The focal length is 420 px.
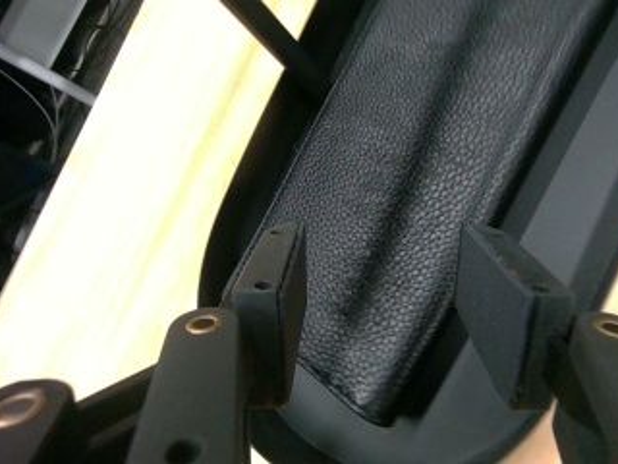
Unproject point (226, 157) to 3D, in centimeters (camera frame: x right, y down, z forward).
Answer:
(-4.8, -4.4, 25.0)

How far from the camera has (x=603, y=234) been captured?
13.8 centimetres

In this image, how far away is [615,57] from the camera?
14.9 cm

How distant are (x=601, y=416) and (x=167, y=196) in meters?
0.255

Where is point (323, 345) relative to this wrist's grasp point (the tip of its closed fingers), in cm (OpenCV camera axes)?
(-1.3, 3.6, 5.0)

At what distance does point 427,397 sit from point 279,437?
6.3 centimetres

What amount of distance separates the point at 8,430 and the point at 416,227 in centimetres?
13.1

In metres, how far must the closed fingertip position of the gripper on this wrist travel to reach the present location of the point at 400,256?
0.046

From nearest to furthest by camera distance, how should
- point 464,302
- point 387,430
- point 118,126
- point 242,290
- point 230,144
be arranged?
point 242,290 < point 464,302 < point 387,430 < point 230,144 < point 118,126

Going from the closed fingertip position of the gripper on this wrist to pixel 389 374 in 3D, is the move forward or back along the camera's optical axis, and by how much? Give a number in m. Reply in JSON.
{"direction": "forward", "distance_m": 0.034}

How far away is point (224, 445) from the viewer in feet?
0.160

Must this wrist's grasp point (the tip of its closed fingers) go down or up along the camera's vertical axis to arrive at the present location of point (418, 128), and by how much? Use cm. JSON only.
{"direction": "up", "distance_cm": 5.0}

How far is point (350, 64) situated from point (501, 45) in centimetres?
7.0

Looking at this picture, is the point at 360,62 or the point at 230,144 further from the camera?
the point at 230,144

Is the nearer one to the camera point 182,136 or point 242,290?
point 242,290

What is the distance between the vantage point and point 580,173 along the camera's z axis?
0.147 meters

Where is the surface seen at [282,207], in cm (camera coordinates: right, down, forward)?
(-1.2, -1.1, 19.7)

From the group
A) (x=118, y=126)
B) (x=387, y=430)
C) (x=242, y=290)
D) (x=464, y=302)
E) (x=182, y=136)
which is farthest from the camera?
(x=118, y=126)

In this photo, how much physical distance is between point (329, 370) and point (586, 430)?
0.350 ft

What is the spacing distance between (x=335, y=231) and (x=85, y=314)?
0.642 feet

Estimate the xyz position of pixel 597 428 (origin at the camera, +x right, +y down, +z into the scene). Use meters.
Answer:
(0.042, 0.028, 0.057)

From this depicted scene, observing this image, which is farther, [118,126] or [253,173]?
[118,126]

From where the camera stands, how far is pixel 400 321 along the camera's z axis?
14.9 centimetres

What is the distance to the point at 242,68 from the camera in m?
0.263

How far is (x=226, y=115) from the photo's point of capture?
0.260 meters

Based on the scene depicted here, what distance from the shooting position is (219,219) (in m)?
0.196

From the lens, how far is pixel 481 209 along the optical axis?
0.147 m
